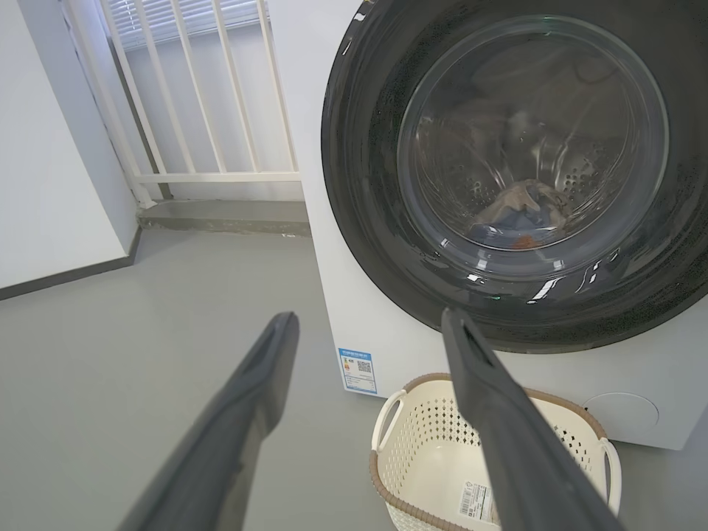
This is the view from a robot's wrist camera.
The distance between the lens and the clothes seen at [522, 217] is 44cm.
Subtracting the depth of the spot at pixel [490, 158] from that of the machine seen at [352, 309] gives 16cm.
In camera coordinates, the basket seen at [420, 443] has a depth of 58cm.
Between the spot at pixel [598, 320] and the spot at pixel [74, 380], the one more in the foreground is the spot at pixel [598, 320].
Of the pair the spot at pixel [622, 123] and the spot at pixel [136, 46], the one farther out is the spot at pixel [136, 46].
The spot at pixel [165, 66] lies at roughly 146cm from the camera.
The actual distance between the machine seen at [352, 309] and the spot at pixel [74, 380] is close to 77cm.
